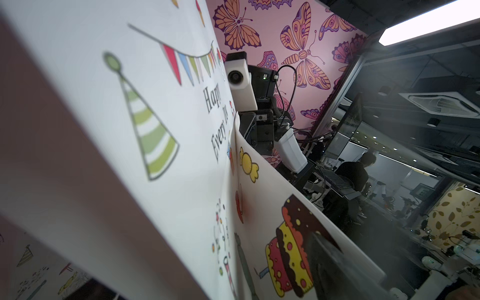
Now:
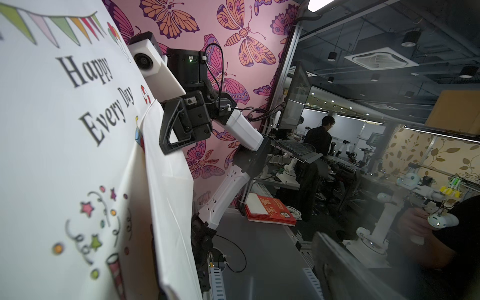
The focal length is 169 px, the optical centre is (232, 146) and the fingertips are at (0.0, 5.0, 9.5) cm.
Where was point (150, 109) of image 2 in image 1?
[234, 122]
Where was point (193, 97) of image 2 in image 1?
[265, 115]
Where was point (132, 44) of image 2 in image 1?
[227, 61]
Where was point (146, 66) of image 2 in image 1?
[236, 81]
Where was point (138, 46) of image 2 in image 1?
[235, 64]
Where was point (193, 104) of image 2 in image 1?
[262, 121]
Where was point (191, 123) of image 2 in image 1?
[257, 137]
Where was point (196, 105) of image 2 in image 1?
[265, 122]
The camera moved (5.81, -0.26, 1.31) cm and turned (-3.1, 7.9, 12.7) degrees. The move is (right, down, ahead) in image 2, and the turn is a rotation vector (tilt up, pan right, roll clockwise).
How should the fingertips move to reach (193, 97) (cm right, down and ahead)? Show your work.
Match in image 1: (265, 115)
Lens distortion: small
Corrected for the turn = (265, 115) rotated by (3.1, -7.9, -12.7) degrees = (233, 102)
Disparity in x = 233 - 193 = 40 px
Pixels from centre = 233 - 232 = 1 px
Depth = (focal length * move right - pixels from centre * move ahead) / disparity = (169 * 5.81 - 1 * 1.31) / 40 = (981.89 - 1.31) / 40 = 980.58 / 40 = 24.5 cm
Right of the camera ~ -5.6 cm
Down from the camera ~ -6.7 cm
Offset = (right, down, depth) - fingertips = (-5.6, -6.7, 24.5) - (0.0, 5.0, 9.5) = (-5.6, -11.7, 15.0) cm
Between the fingers? no
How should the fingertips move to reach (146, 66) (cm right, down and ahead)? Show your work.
Match in image 1: (236, 81)
Lens distortion: small
Corrected for the turn = (236, 81) rotated by (3.1, -7.9, -12.7) degrees = (197, 73)
Disparity in x = 197 - 146 = 51 px
Pixels from centre = 197 - 232 = -35 px
Depth = (focal length * move right - pixels from centre * move ahead) / disparity = (169 * 5.81 - (-35) * 1.31) / 51 = (981.89 - (-45.85)) / 51 = 1027.74 / 51 = 20.2 cm
Right of the camera ~ -10.2 cm
Down from the camera ~ -9.0 cm
Offset = (right, down, depth) - fingertips = (-10.2, -9.0, 20.2) - (0.0, 5.0, 9.5) = (-10.2, -14.0, 10.7) cm
Between the fingers? no
